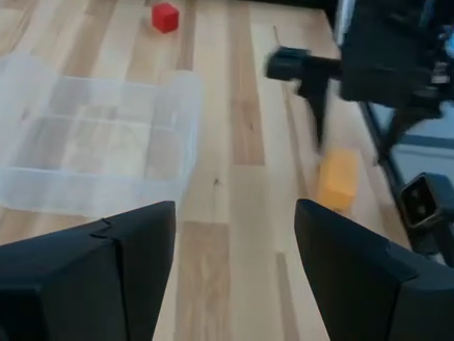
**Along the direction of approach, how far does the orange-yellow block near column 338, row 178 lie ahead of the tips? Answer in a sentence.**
Ignoring sideways offset, the orange-yellow block near column 338, row 178 is ahead of the fingertips along the tool axis by 222 millimeters.

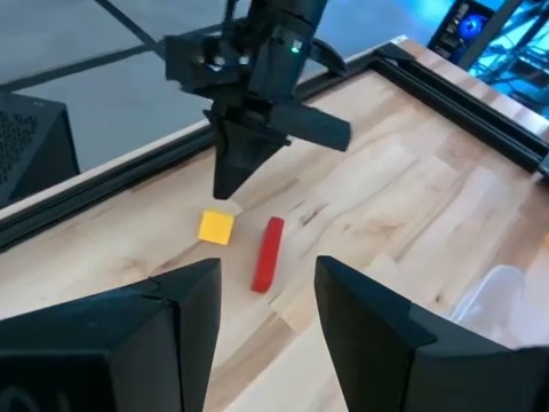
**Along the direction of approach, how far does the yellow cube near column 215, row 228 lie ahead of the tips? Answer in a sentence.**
Ignoring sideways offset, the yellow cube near column 215, row 228 is ahead of the fingertips along the tool axis by 251 millimeters.

